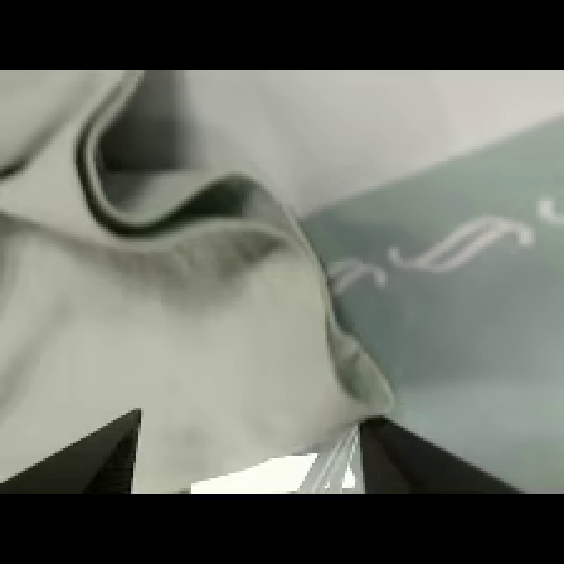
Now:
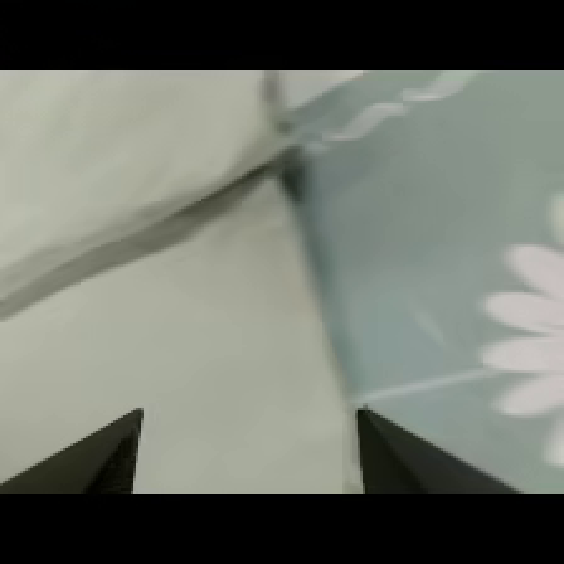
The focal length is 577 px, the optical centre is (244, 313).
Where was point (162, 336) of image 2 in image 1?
hidden
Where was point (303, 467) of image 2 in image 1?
out of view
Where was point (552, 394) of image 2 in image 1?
out of view
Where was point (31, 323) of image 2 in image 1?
out of view
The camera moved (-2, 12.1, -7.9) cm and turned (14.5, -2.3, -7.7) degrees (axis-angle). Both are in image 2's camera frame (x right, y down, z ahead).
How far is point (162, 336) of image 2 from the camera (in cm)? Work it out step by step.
Match in image 1: hidden, so can't triangulate
Depth by eye ~ 32.7 cm
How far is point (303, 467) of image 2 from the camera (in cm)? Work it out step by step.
Match in image 1: out of view, so can't triangulate
Depth by eye ~ 29.1 cm
